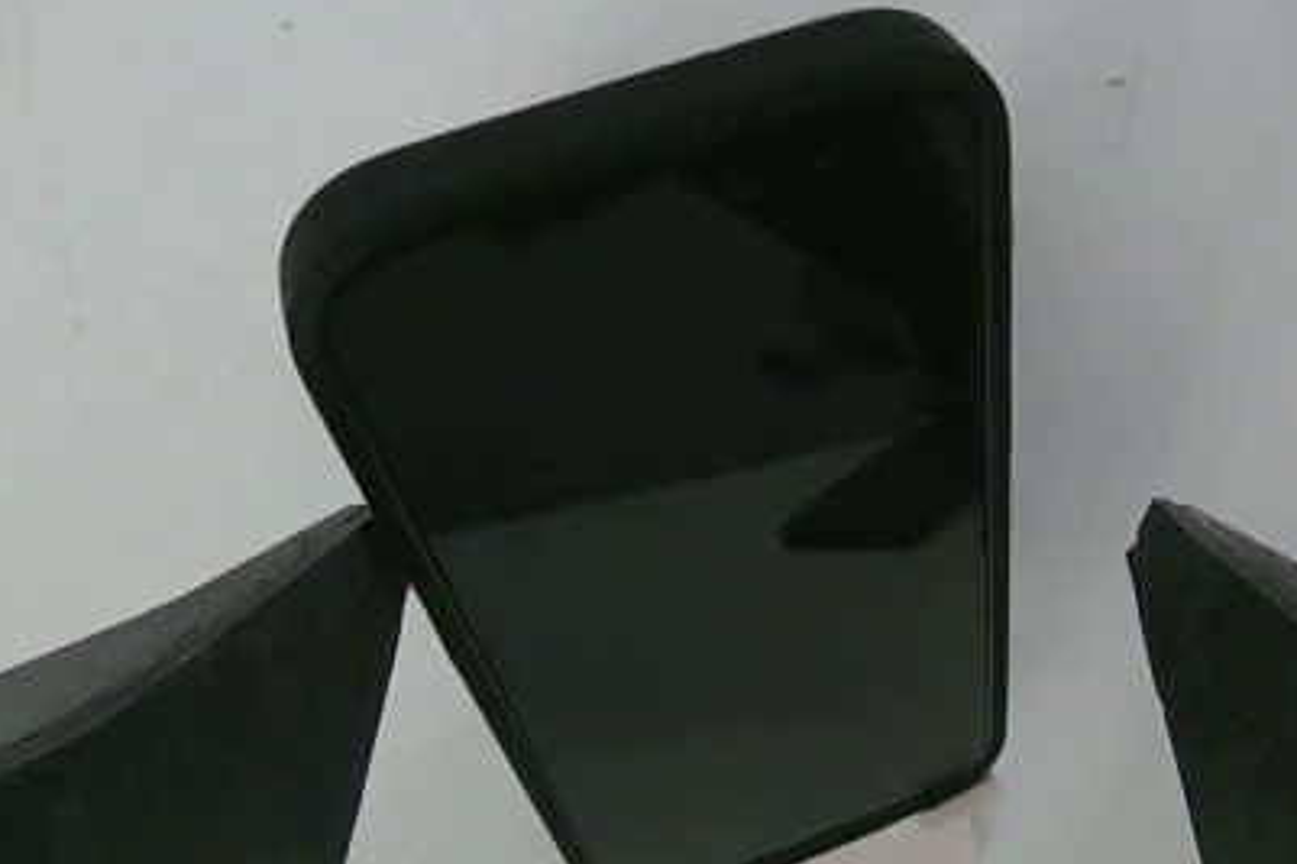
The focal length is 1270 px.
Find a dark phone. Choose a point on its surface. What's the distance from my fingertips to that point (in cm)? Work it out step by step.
Where the fingertips would meet: at (767, 529), depth: about 14.9 cm
Dark phone: at (651, 344), depth: about 13.5 cm
Forward = object depth - fingertip depth = 13.5 - 14.9 = -1.4 cm
Right of the fingertips: about -1.2 cm
Down from the fingertips: about -2.1 cm
Total distance = sqrt(forward^2 + right^2 + down^2) = sqrt((-1.4)^2 + (-1.2)^2 + (-2.1)^2) = 2.8 cm
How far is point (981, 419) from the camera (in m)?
0.155
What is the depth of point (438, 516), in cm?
14.4
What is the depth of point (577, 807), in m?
0.192
